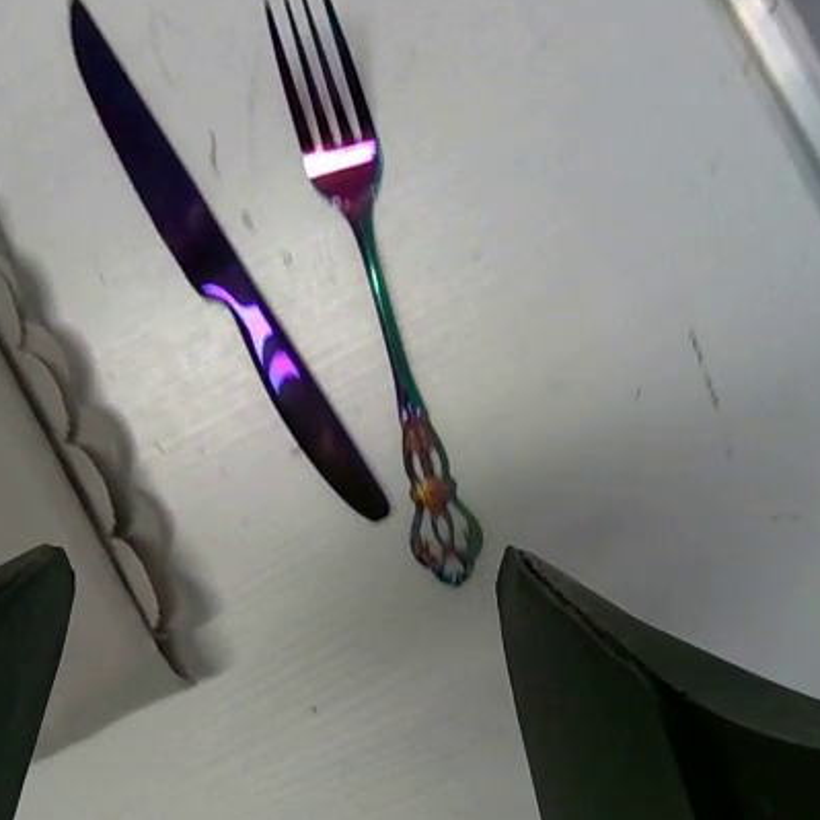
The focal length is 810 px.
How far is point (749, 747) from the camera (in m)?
0.065
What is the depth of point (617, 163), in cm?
26.6
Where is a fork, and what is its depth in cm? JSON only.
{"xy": [342, 157], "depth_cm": 27.6}
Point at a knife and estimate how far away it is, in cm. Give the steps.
Position in the image: (185, 225)
Edges: (72, 38), (368, 519)
Size in pixels = sqrt((368 - 72)**2 + (519 - 38)**2) = 565 px
True size ~ 20.3 cm
Distance from the camera = focal length * true size / size in pixels = 810 * 20.3 / 565 = 29.1 cm
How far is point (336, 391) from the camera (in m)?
0.289
